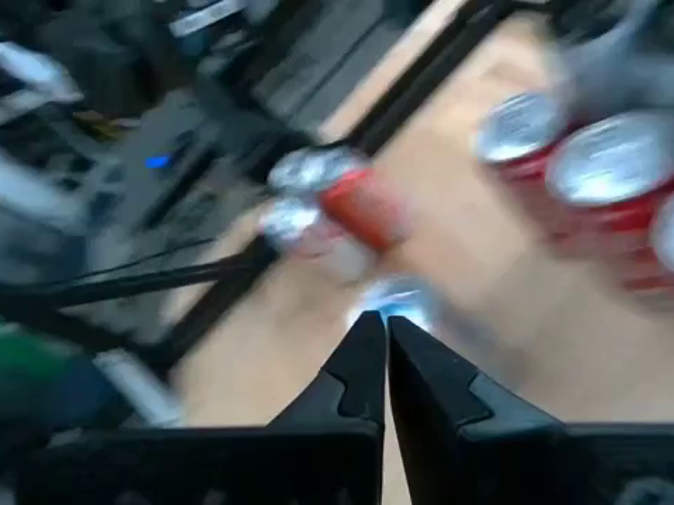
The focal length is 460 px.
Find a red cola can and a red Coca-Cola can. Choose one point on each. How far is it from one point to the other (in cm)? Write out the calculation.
Red cola can: at (525, 128), depth ≈ 27.7 cm
Red Coca-Cola can: at (621, 163), depth ≈ 22.6 cm
Difference across the image ≈ 4.2 cm
Depth difference = 27.7 − 22.6 = 5.1 cm
Straight-line distance = √(difference across the image² + depth difference²) = √(4.2² + 5.1²) = 6.6 cm
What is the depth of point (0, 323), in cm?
56.5
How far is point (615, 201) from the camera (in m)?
0.219
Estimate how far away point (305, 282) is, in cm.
61.6
